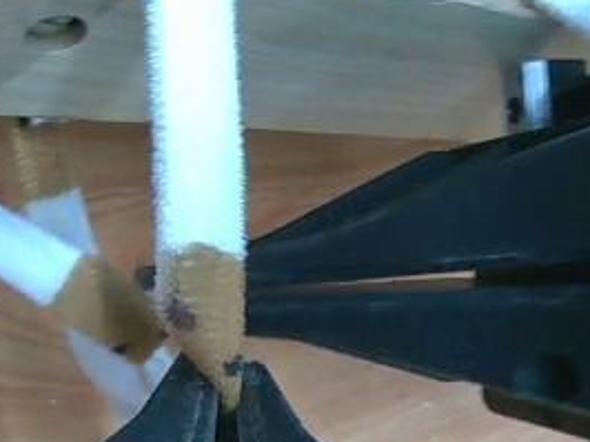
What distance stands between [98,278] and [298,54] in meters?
0.056

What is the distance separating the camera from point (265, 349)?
259 mm

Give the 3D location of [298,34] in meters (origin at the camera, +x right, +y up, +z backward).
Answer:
(0.000, 0.032, -0.153)

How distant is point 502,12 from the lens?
0.569 ft

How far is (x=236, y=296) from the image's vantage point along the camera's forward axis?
123 millimetres

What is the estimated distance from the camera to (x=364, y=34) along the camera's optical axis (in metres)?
0.162

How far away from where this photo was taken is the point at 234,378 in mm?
127

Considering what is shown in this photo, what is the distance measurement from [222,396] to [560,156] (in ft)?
0.205

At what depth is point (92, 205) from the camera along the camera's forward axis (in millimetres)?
243

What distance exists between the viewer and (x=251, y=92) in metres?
0.167

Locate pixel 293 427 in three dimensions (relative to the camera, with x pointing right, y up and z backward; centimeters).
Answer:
(0.0, -2.6, -10.6)

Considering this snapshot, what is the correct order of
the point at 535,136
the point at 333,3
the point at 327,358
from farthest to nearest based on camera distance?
the point at 327,358, the point at 535,136, the point at 333,3

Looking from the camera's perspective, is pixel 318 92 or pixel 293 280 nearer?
pixel 293 280

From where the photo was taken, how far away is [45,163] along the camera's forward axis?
6.59 inches

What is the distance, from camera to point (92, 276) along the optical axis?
136 mm

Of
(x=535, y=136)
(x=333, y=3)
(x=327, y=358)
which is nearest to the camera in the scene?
(x=333, y=3)

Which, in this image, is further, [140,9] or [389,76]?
[389,76]

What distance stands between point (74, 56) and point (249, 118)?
50 millimetres

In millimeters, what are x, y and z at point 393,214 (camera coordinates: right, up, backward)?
(17, 1, -150)

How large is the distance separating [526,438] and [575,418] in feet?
0.529

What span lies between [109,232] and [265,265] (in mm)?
98

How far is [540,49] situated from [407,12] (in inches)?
1.86

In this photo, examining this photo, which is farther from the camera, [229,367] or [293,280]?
[293,280]
